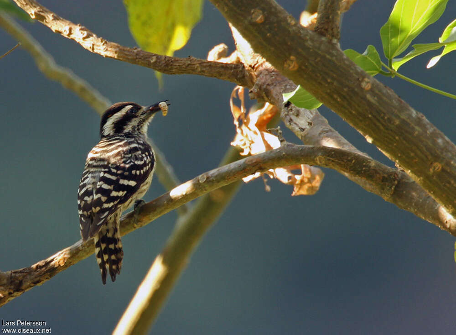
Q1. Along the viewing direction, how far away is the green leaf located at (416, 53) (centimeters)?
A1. around 49.3 centimetres

